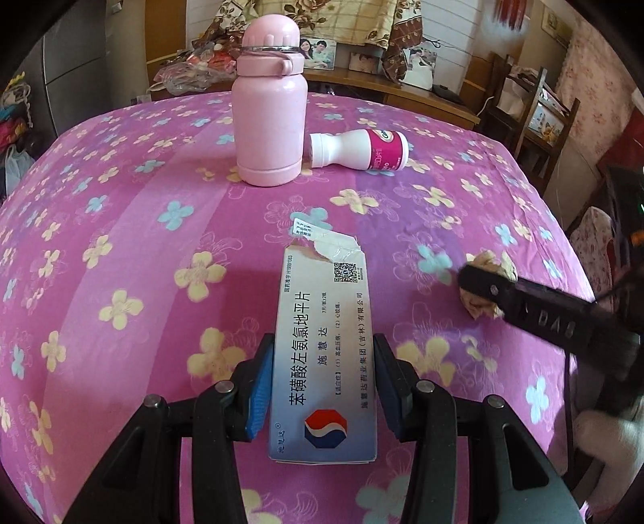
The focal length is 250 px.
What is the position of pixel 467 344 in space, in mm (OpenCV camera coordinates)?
(108, 50, 155)

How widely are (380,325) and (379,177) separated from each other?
0.593ft

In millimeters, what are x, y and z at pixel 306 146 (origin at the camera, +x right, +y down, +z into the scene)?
(-19, -161, 277)

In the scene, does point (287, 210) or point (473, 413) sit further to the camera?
point (287, 210)

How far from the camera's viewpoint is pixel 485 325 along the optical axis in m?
0.165

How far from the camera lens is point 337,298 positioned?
0.399 ft

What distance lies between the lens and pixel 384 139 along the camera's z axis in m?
0.230

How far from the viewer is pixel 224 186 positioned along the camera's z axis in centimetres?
22.5

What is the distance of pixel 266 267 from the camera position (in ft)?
0.574

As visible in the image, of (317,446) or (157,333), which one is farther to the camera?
(157,333)

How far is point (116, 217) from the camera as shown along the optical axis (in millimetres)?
189

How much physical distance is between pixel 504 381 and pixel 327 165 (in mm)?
277

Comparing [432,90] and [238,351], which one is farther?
[432,90]

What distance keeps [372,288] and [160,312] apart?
15.1 cm

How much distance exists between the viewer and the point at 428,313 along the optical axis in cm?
16.7

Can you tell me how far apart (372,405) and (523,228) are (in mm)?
338

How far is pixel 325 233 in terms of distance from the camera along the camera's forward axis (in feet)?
0.455

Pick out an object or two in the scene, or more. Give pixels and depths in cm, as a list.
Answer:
- magenta label (387, 150): 23.3 cm
- ball (488, 258): 15.5 cm
- pink flask (269, 120): 17.3 cm
- white-and-blue medicine box (322, 362): 10.4 cm
